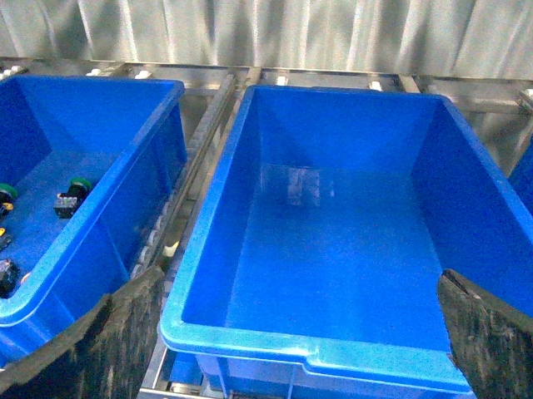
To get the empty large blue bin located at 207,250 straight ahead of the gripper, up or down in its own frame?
down

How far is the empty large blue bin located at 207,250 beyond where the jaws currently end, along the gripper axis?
19.8cm

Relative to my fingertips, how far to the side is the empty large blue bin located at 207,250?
left by 7.0cm

